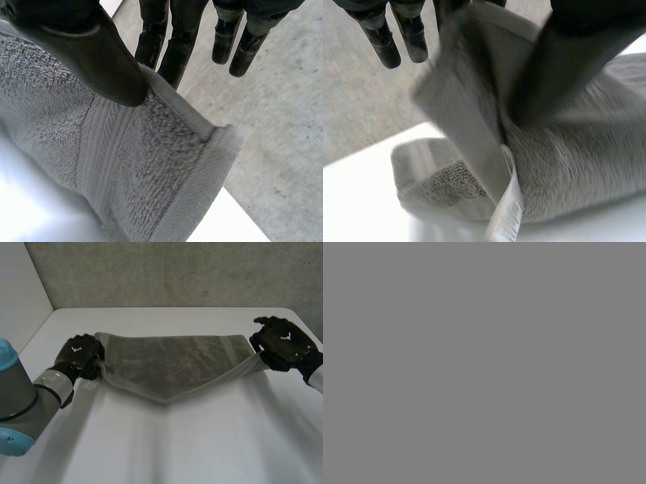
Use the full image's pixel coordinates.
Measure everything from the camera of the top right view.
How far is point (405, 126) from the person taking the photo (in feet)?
2.099

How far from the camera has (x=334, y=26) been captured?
1.735ft

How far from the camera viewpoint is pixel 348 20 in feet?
1.761

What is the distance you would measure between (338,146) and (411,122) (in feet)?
0.653

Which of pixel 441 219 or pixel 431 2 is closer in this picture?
pixel 441 219

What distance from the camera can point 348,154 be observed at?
59.3 cm

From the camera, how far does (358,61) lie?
56.4 centimetres

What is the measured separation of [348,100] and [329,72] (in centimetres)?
8.1

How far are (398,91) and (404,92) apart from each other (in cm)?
1.4

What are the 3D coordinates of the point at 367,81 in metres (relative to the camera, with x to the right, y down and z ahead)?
(-0.311, -0.106, 0.581)

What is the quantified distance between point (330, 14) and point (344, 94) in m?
0.191

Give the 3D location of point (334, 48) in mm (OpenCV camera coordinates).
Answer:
(-370, -180, 538)

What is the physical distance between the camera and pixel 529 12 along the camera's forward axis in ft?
2.377

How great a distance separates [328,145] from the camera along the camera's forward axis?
1.882 ft

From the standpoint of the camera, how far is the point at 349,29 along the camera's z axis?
54.2 cm

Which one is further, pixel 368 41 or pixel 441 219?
pixel 368 41

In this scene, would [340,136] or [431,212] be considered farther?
[340,136]
